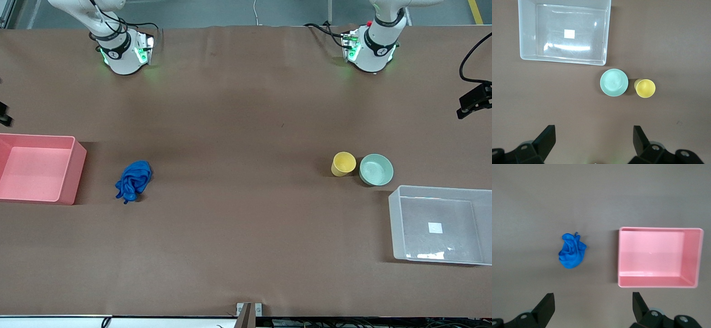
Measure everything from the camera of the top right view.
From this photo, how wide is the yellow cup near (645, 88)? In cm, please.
About 8.6 centimetres
